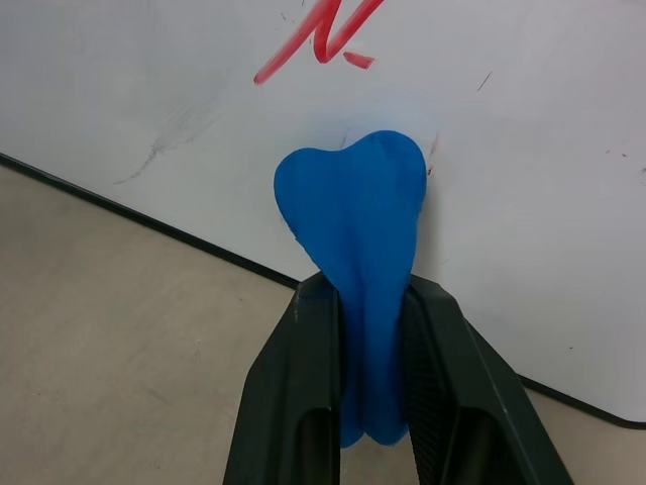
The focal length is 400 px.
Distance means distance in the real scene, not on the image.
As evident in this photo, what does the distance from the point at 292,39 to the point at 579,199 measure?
0.273 feet

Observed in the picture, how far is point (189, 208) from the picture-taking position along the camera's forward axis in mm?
127

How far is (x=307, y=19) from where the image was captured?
0.294 ft

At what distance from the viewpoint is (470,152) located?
10.1 centimetres

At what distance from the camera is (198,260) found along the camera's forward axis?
13.6cm

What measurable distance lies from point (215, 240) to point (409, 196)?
7.2 centimetres

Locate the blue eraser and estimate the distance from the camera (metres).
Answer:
(355,217), 0.087 metres

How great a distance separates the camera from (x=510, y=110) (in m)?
0.09

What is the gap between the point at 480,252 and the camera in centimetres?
11.7

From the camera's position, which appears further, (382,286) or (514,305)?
(514,305)

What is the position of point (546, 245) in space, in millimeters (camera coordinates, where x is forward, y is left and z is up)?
(112, -65, -1)

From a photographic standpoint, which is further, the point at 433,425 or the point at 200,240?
the point at 200,240

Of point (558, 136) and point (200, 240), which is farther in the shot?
point (200, 240)

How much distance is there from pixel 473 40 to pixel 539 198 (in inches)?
1.75

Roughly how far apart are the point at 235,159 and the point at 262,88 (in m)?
0.02

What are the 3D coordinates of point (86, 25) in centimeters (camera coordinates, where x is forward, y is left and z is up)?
(9.7, 5.7, 5.4)

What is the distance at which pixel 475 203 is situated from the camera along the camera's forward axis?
108 mm

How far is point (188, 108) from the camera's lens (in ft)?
0.35
